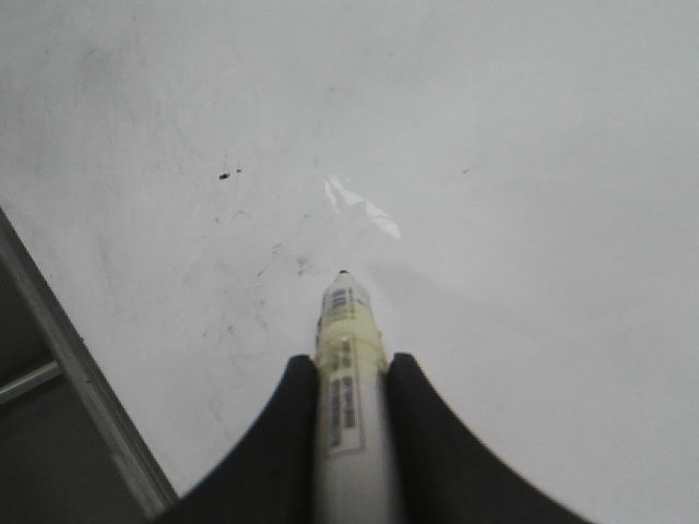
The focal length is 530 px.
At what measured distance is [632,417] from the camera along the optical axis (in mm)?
158

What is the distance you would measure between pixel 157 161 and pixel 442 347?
186mm

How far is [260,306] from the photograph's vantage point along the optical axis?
0.777 ft

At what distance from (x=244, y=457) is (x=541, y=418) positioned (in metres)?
0.123

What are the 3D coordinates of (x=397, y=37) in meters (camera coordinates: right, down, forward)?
(0.018, -0.087, 0.220)

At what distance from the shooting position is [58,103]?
34.3 cm

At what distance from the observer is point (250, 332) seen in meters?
0.237

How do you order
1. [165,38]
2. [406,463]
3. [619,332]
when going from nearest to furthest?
[406,463] < [619,332] < [165,38]

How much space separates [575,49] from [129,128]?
234mm

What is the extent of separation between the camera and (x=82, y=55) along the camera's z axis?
338mm

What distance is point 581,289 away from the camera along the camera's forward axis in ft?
0.557

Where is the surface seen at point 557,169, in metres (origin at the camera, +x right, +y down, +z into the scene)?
(0.068, -0.027, 0.179)

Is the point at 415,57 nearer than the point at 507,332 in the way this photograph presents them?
No

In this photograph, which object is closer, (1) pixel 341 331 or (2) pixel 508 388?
(1) pixel 341 331

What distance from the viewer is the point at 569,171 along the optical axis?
0.580ft

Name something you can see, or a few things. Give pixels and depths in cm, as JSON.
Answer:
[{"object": "white marker", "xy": [346, 404], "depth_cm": 8.3}]

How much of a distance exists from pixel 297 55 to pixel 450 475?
216mm

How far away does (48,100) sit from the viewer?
349 millimetres
